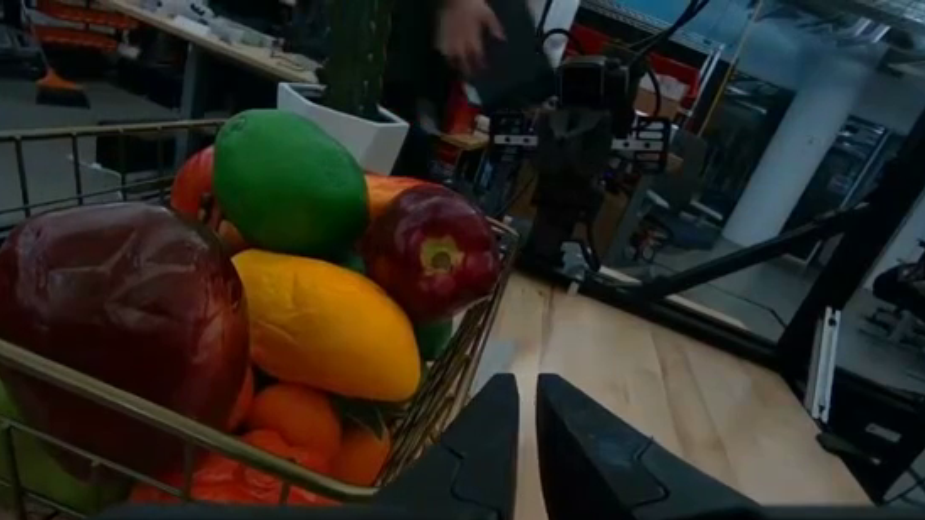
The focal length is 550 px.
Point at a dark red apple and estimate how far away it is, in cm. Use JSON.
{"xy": [431, 255], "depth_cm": 23.6}
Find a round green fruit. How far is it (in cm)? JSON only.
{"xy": [291, 195], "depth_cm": 25.1}
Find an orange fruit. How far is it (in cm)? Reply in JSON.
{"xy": [291, 406], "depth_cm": 22.5}
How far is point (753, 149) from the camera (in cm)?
495.0
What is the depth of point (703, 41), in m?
4.760
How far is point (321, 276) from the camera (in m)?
0.237
